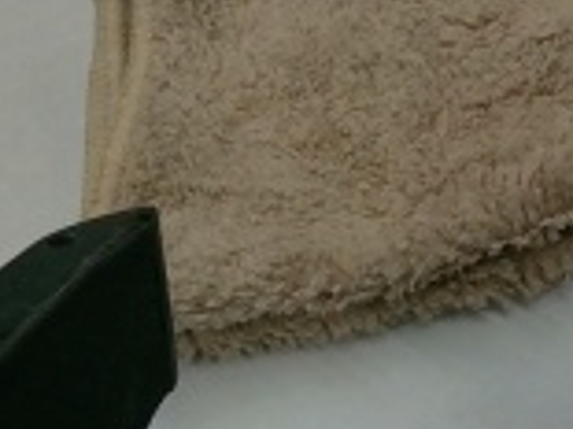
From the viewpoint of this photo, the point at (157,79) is 7.8in away.
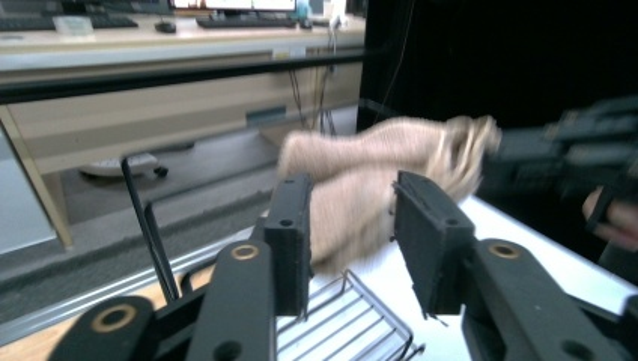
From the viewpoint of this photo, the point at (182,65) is 47.0in away.
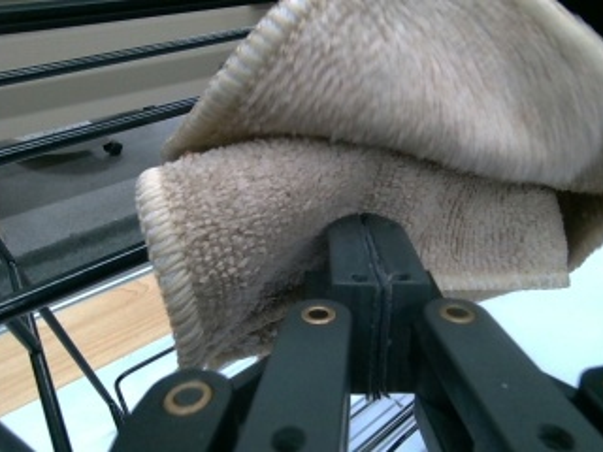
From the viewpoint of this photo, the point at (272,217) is 4.1in away.
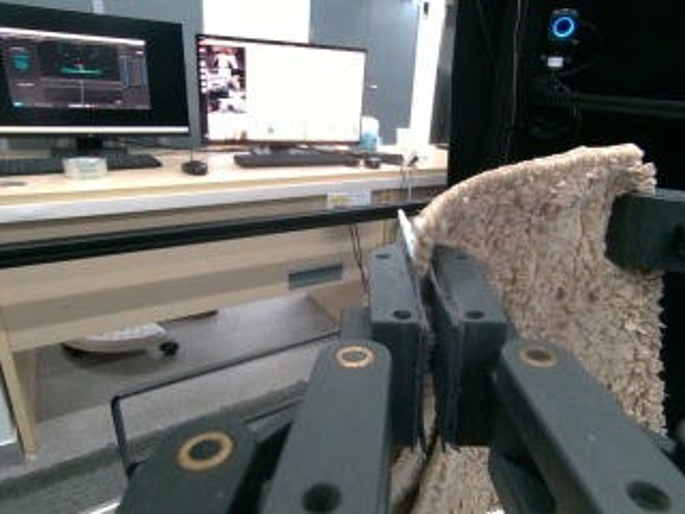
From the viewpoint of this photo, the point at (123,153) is 61.3in away.
